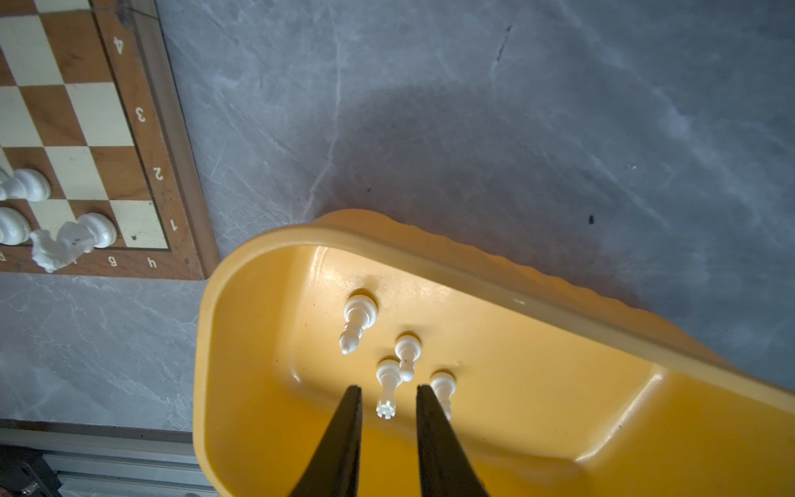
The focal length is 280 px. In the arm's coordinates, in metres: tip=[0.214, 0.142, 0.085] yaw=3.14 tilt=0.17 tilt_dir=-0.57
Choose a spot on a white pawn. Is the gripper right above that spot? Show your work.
White pawn: at (92, 233)
Going straight down, the gripper lands at: (402, 287)
Gap right in the image ≈ -0.159 m
Gap up in the image ≈ 0.032 m
Image right, in the arm's axes = (cos(yaw), sin(yaw)) = (cos(3.14), sin(3.14)) = (-1.000, 0.002)
Image up, in the arm's axes = (-sin(yaw), cos(yaw)) = (-0.002, -1.000)
Move = gap right × image right + gap up × image up = -0.159 × (-1.000, 0.002) + 0.032 × (-0.002, -1.000) = (0.159, -0.032) m
Goal = tip + move = (0.214, 0.142) + (0.159, -0.032) = (0.373, 0.110) m
Distance to move = √(0.159² + (-0.032)²) = 0.162 m
Lined up (within 0.02 m)? 0.162 ≥ 0.02, so no
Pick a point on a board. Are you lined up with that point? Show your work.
Board: at (92, 125)
Going straight down, the gripper lands at: (402, 287)
Gap right in the image ≈ -0.148 m
Gap up in the image ≈ 0.081 m
Image right, in the arm's axes = (cos(yaw), sin(yaw)) = (cos(3.14), sin(3.14)) = (-1.000, 0.002)
Image up, in the arm's axes = (-sin(yaw), cos(yaw)) = (-0.002, -1.000)
Move = gap right × image right + gap up × image up = -0.148 × (-1.000, 0.002) + 0.081 × (-0.002, -1.000) = (0.148, -0.081) m
Goal = tip + move = (0.214, 0.142) + (0.148, -0.081) = (0.362, 0.061) m
Distance to move = √(0.148² + (-0.081)²) = 0.169 m
Lined up (within 0.02 m)? 0.169 ≥ 0.02, so no
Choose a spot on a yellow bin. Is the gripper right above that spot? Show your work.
Yellow bin: at (597, 404)
Going straight down, the gripper lands at: (402, 287)
Gap right in the image ≈ 0.123 m
Gap up in the image ≈ -0.070 m
Image right, in the arm's axes = (cos(yaw), sin(yaw)) = (cos(3.14), sin(3.14)) = (-1.000, 0.002)
Image up, in the arm's axes = (-sin(yaw), cos(yaw)) = (-0.002, -1.000)
Move = gap right × image right + gap up × image up = 0.123 × (-1.000, 0.002) + (-0.070) × (-0.002, -1.000) = (-0.123, 0.070) m
Goal = tip + move = (0.214, 0.142) + (-0.123, 0.070) = (0.091, 0.212) m
Distance to move = √((-0.123)² + 0.070²) = 0.142 m
Lined up (within 0.02 m)? 0.142 ≥ 0.02, so no
